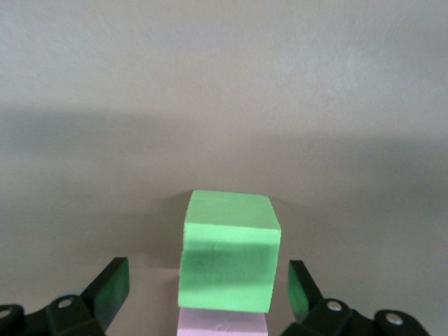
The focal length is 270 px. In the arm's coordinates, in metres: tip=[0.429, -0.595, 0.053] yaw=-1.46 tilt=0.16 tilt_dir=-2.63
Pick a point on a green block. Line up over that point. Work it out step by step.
Green block: pixel (230, 253)
Going straight down, the gripper lands at: (209, 273)
Gap right in the image ≈ 0.013 m
Gap up in the image ≈ 0.019 m
Image right, in the arm's axes = (cos(yaw), sin(yaw)) = (cos(-1.46), sin(-1.46)) = (0.111, -0.994)
Image up, in the arm's axes = (-sin(yaw), cos(yaw)) = (0.994, 0.111)
Move = gap right * image right + gap up * image up = 0.013 * (0.111, -0.994) + 0.019 * (0.994, 0.111) = (0.020, -0.011) m
Goal = tip + move = (0.429, -0.595) + (0.020, -0.011) = (0.449, -0.606) m
Distance to move = sqrt(0.020^2 + (-0.011)^2) = 0.023 m
Lined up before the move (within 0.02 m)? 0.023 >= 0.02, so no
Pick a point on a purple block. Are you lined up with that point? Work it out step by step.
Purple block: pixel (221, 325)
Going straight down, the gripper lands at: (209, 273)
Gap right in the image ≈ 0.007 m
Gap up in the image ≈ -0.032 m
Image right, in the arm's axes = (cos(yaw), sin(yaw)) = (cos(-1.46), sin(-1.46)) = (0.111, -0.994)
Image up, in the arm's axes = (-sin(yaw), cos(yaw)) = (0.994, 0.111)
Move = gap right * image right + gap up * image up = 0.007 * (0.111, -0.994) + (-0.032) * (0.994, 0.111) = (-0.031, -0.011) m
Goal = tip + move = (0.429, -0.595) + (-0.031, -0.011) = (0.398, -0.606) m
Distance to move = sqrt((-0.031)^2 + (-0.011)^2) = 0.033 m
Lined up (within 0.02 m)? 0.033 >= 0.02, so no
